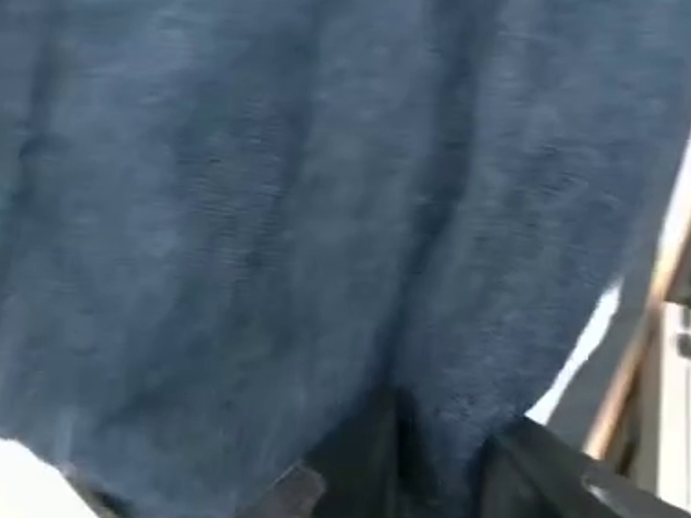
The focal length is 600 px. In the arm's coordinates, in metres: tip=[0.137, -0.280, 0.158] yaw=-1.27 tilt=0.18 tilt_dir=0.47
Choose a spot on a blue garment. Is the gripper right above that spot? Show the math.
Blue garment: pixel (412, 436)
Going straight down, the gripper lands at: (427, 417)
Gap right in the image ≈ -0.003 m
Gap up in the image ≈ 0.001 m
Image right, in the arm's axes = (cos(yaw), sin(yaw)) = (cos(-1.27), sin(-1.27)) = (0.296, -0.955)
Image up, in the arm's axes = (-sin(yaw), cos(yaw)) = (0.955, 0.296)
Move = gap right × image right + gap up × image up = -0.003 × (0.296, -0.955) + 0.001 × (0.955, 0.296) = (0.000, 0.003) m
New position = tip + move = (0.137, -0.280) + (0.000, 0.003) = (0.137, -0.277) m
Length of the move = √(0.000² + 0.003²) = 0.003 m
Lined up (within 0.02 m)? 0.003 < 0.02, so yes
